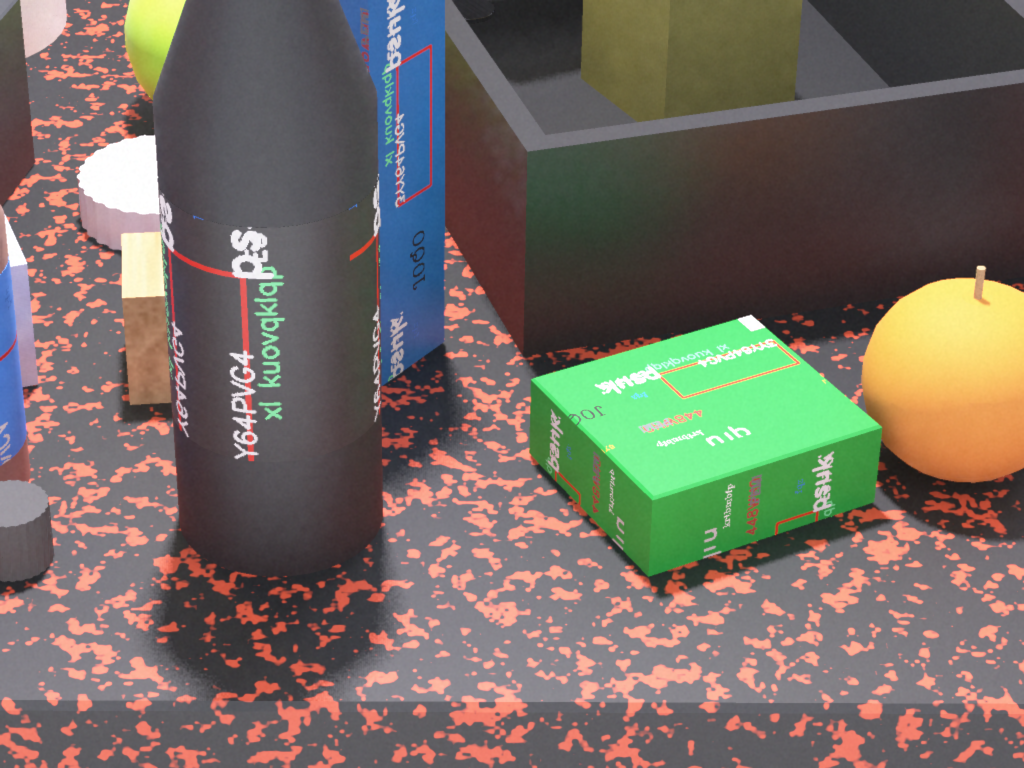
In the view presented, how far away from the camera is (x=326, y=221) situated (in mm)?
720

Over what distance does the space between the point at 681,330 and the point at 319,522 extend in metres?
0.173

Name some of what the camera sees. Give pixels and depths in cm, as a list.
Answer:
- box (702, 443): 78.7 cm

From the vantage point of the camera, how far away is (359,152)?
0.719 m

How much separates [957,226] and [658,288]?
0.106 m

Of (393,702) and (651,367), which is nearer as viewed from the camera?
(393,702)

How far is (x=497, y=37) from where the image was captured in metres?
1.066

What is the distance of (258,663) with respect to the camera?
0.745 m

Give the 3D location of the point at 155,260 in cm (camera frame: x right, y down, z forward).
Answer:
(-11.1, -3.9, 84.8)

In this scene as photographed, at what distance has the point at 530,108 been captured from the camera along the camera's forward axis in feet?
3.333

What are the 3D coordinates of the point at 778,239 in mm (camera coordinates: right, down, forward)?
(87, -47, 884)

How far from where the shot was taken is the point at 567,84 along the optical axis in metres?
1.033

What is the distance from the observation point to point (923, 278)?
91.1 cm

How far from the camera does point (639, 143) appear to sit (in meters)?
0.847

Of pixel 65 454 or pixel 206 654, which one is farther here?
pixel 65 454

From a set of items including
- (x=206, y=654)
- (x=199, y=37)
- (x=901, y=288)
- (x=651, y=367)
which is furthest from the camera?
(x=901, y=288)

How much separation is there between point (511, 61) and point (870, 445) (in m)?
0.307

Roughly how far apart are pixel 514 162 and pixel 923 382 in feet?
0.494
